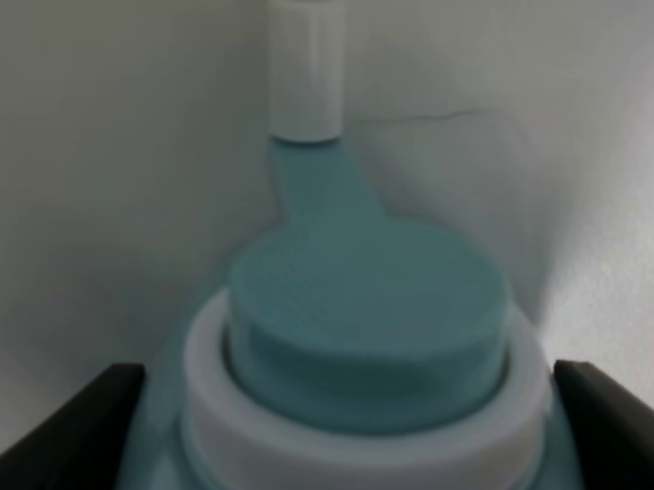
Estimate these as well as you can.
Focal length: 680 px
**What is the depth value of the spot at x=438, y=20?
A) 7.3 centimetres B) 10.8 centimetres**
B

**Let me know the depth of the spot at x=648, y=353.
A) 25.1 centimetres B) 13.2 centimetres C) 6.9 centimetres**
B

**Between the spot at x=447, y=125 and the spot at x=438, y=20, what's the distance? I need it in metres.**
0.017 metres

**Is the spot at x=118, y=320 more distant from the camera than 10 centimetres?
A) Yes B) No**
A

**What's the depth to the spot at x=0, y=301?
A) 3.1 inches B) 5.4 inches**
B

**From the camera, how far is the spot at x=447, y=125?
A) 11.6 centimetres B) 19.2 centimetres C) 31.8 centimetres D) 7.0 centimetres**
A

